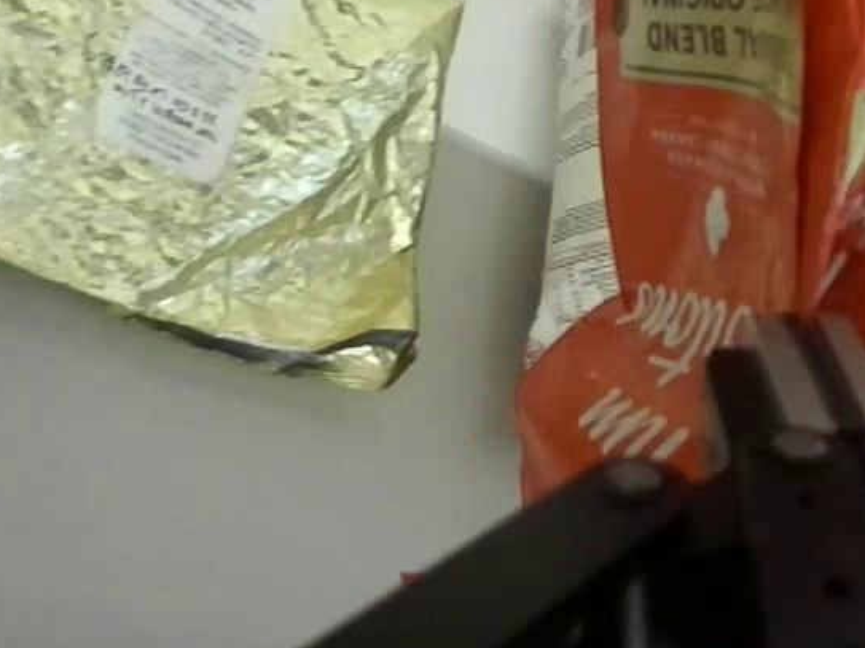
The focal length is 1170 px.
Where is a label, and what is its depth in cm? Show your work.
Location: (190, 54)
Endpoints: (133, 26), (256, 74)
Size in the image = √((256 - 133)² + (74 - 26)²) = 132 px
Real size ≈ 5.5 cm
Depth = focal length · real size / size in the image = 1170 · 5.5 / 132 = 48.8 cm
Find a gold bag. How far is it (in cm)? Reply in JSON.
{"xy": [21, 37], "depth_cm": 46.4}
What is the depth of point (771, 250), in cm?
16.7
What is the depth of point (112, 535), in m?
0.496
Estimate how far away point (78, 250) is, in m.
0.469
